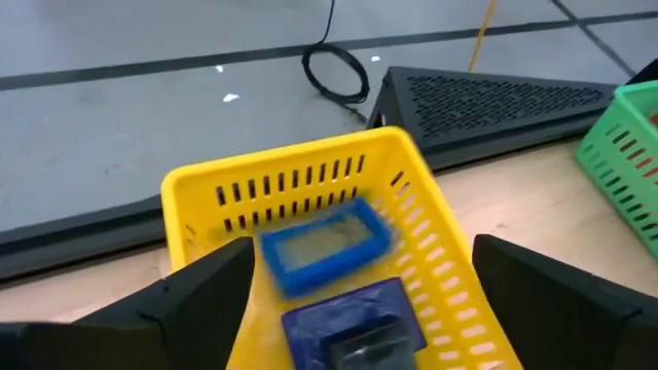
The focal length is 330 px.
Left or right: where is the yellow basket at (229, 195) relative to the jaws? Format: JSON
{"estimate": "left"}

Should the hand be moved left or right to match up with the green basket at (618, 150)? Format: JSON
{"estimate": "right"}

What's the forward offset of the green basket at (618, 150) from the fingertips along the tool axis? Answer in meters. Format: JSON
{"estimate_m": 0.13}

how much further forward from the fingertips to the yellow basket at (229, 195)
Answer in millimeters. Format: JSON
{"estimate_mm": 45}

